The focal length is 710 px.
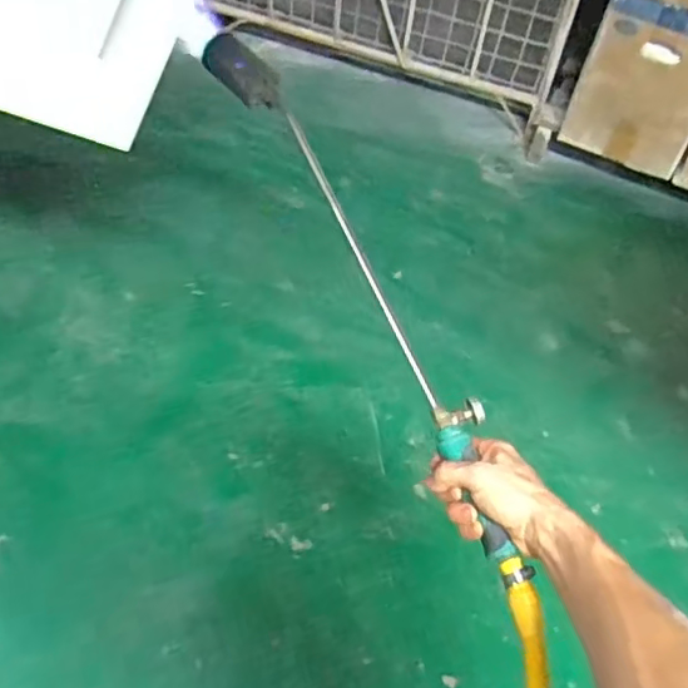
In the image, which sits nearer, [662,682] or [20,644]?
[662,682]

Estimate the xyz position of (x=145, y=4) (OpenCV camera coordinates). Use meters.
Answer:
(-0.215, -0.368, 0.779)

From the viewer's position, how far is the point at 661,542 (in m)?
1.226

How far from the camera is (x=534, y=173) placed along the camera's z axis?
1.843 m

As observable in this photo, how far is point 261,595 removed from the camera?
1.099 metres

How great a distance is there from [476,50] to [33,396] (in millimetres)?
1339

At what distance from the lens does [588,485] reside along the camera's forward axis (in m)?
1.302

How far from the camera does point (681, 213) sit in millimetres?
1761

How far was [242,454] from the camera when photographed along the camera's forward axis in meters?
1.212

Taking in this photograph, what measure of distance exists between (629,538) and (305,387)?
25.33 inches

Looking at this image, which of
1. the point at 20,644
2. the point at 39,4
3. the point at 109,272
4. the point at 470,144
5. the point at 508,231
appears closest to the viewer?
the point at 39,4

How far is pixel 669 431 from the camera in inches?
50.96

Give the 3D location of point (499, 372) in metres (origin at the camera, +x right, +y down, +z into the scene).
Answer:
(0.303, 0.057, 1.383)

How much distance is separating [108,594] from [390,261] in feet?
2.759

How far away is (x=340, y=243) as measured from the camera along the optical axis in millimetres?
1534

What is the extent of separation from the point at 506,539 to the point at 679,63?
138.4cm

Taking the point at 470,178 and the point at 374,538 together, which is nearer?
the point at 374,538

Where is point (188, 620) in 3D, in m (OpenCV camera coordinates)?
(-0.236, 0.420, 1.067)

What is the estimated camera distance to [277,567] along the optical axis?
111.7cm

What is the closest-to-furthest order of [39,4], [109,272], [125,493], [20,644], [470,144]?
1. [39,4]
2. [20,644]
3. [125,493]
4. [109,272]
5. [470,144]

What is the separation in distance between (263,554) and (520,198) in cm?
115.1

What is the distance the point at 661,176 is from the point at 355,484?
110.5cm

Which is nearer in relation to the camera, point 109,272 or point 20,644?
point 20,644
